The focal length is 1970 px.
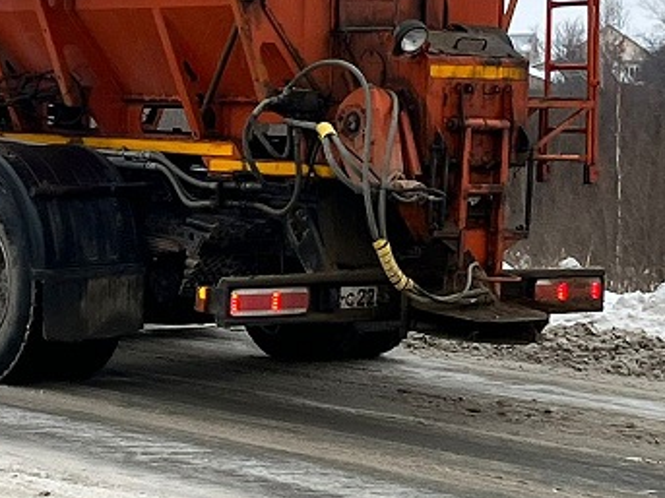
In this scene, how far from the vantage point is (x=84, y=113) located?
37.2 feet

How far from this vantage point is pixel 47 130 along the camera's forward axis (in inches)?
459

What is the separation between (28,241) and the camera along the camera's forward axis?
10209mm

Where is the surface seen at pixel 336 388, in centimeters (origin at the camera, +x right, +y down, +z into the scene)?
(2, 77, 1089)

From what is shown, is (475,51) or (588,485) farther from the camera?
(475,51)

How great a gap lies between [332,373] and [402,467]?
318 cm

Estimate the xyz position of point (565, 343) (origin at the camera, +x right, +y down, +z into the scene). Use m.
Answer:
(1.51, 0.62, 12.82)

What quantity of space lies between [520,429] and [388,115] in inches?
64.9

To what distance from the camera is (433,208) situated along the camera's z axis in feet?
32.0

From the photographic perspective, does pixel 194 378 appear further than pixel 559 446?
Yes

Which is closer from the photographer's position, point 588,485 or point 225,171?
point 588,485

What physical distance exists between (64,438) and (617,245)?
40.3 ft

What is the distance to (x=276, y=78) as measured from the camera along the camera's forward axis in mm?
9852

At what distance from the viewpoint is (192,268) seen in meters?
10.2

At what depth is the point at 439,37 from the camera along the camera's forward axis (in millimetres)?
9841

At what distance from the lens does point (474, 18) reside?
10319 millimetres

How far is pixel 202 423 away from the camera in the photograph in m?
9.48

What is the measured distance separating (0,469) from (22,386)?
254 cm

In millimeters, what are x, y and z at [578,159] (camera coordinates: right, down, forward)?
(1296, -470, 10366)

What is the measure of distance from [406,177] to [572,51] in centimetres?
421

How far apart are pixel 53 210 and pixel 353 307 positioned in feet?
5.50
